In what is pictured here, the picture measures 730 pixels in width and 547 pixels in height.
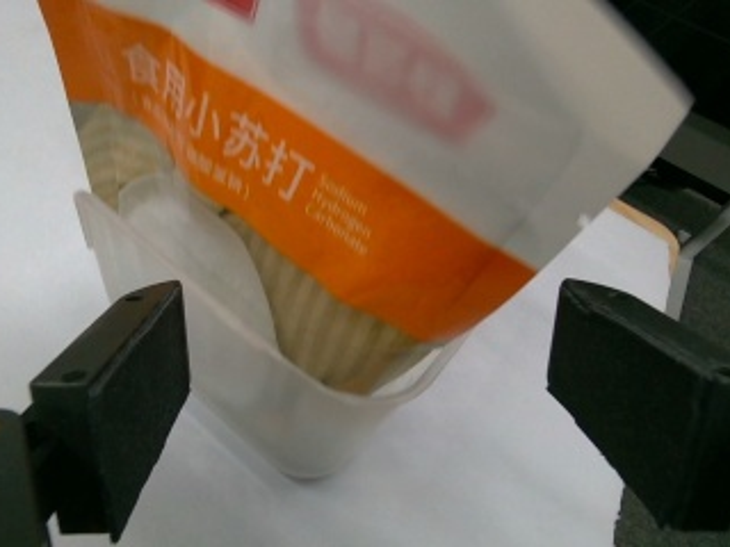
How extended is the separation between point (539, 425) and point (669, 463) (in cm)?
20.2

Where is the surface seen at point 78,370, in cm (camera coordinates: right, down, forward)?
(-3.9, 1.3, 6.5)

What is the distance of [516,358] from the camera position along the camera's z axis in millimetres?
291

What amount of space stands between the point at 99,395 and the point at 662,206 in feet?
7.573

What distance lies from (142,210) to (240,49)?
80 mm

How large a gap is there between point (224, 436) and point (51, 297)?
0.354ft

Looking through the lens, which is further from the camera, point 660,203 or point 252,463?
point 660,203

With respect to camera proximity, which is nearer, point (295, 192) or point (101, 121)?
point (295, 192)

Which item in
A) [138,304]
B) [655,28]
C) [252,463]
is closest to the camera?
[138,304]

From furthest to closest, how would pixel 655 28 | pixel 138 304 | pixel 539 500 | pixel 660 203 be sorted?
pixel 660 203 → pixel 655 28 → pixel 539 500 → pixel 138 304

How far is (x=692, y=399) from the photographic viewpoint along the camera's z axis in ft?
0.233

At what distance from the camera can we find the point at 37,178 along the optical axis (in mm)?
268

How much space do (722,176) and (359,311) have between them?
1861mm

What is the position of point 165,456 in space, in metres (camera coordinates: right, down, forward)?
(-0.082, 0.075, 0.196)

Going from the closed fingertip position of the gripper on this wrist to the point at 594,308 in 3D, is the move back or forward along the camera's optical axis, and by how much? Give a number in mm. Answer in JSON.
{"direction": "back", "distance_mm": 23}

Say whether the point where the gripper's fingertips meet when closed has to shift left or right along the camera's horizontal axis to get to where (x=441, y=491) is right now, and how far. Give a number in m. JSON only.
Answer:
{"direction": "right", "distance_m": 0.034}

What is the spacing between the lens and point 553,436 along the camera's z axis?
26.3 cm

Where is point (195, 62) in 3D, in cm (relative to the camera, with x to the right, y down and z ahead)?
(-4.5, -5.6, 12.7)

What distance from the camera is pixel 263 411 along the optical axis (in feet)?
0.572

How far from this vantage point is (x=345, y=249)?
129 millimetres

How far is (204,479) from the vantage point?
19.6 centimetres

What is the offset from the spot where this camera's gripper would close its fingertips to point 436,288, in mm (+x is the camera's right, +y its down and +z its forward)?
(18, -3, 10)

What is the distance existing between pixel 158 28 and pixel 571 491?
258mm

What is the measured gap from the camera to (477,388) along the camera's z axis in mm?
268

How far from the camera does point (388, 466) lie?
225mm

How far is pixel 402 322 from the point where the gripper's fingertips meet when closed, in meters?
0.023

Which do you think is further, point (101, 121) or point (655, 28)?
point (655, 28)
